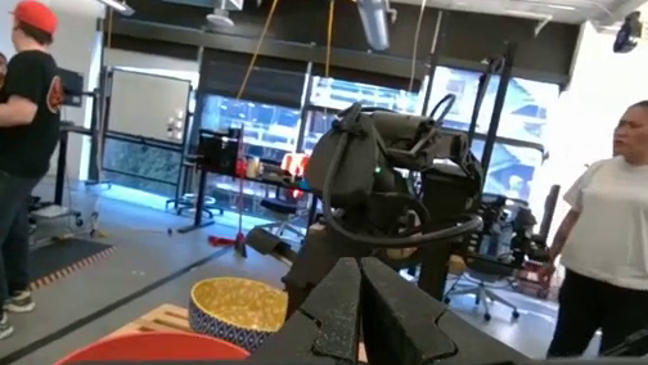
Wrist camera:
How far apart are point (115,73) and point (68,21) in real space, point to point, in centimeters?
Roughly 70.7 cm.
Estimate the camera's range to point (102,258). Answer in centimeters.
Roughly 315.6 cm.
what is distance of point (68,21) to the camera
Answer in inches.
Roughly 185.1 in.
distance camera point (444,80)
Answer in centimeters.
Roughly 473.0 cm.
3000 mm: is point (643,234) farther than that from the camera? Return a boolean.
False
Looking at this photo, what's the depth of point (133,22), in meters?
Roughly 5.060 m.
